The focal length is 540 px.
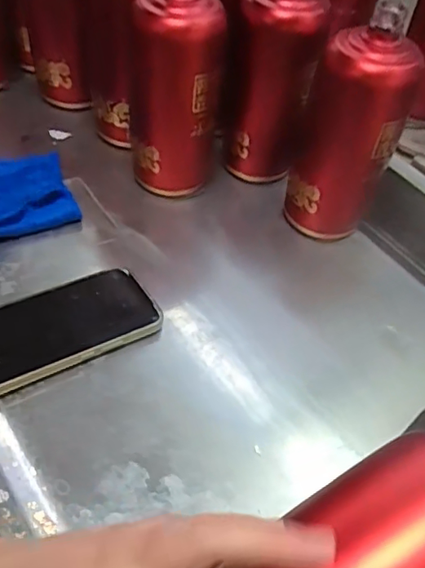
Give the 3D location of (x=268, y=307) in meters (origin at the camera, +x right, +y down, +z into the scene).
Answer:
(0.050, 0.023, 0.491)

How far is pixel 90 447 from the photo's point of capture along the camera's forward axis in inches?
14.09

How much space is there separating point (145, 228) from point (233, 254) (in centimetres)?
8.6

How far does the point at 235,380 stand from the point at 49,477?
162 mm

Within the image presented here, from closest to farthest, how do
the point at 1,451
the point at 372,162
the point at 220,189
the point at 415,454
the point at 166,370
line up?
1. the point at 415,454
2. the point at 1,451
3. the point at 166,370
4. the point at 372,162
5. the point at 220,189

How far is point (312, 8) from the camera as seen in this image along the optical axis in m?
0.499

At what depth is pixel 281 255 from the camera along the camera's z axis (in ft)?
1.737

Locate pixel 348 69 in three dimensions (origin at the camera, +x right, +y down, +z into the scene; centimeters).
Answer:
(10.5, -16.3, 46.1)

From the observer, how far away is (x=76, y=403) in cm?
38.0

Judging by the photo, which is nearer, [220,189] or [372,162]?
[372,162]

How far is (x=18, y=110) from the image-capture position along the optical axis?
0.640 m

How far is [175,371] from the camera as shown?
1.356ft

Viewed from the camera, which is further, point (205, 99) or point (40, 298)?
point (205, 99)

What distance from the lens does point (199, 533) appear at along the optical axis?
0.202 meters

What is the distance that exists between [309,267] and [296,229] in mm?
42

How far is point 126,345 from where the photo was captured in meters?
0.423

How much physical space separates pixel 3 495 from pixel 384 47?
42.8 cm

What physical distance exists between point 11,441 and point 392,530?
250 millimetres

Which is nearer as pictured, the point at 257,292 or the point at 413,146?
the point at 257,292

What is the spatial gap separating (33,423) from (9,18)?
44.8 centimetres

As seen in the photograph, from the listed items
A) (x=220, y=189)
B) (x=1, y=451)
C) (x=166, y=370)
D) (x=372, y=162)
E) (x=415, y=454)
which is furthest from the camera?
(x=220, y=189)

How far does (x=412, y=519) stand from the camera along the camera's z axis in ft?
0.765

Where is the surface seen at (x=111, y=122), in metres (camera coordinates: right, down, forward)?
(-0.105, -0.162, 0.588)
